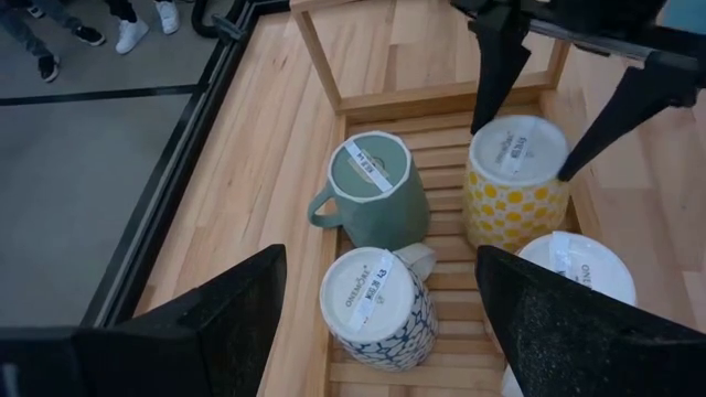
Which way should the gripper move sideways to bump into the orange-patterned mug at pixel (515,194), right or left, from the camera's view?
right

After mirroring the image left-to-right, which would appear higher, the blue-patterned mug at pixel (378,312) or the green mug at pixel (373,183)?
the green mug

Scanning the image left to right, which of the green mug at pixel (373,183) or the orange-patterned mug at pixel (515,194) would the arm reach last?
the orange-patterned mug

